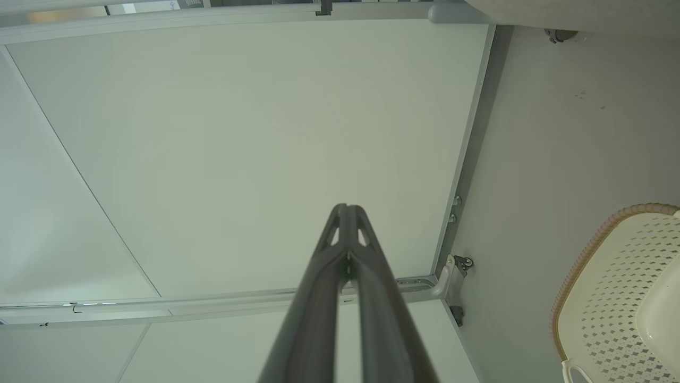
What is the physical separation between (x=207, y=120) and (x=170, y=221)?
403 millimetres

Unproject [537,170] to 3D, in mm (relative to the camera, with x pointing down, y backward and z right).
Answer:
(-49, -609, 470)

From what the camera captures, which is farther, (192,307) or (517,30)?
(192,307)

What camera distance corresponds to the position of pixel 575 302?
0.39 meters

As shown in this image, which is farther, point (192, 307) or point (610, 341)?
point (192, 307)

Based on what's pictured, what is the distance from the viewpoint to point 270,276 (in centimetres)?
105.9

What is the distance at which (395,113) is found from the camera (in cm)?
73.5

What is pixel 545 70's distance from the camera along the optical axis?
562mm

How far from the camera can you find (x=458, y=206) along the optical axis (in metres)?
0.99

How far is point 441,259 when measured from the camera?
110.6 centimetres

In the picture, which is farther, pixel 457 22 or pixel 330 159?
pixel 330 159

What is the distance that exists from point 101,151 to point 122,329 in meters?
0.69

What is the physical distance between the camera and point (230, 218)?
888mm

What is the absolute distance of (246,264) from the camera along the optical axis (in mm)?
1015

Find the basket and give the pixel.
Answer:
(610, 277)

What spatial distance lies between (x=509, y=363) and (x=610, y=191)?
1.991 ft

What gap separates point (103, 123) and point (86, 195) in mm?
274

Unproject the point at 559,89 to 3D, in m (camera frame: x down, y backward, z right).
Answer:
(-0.212, -0.531, 0.461)
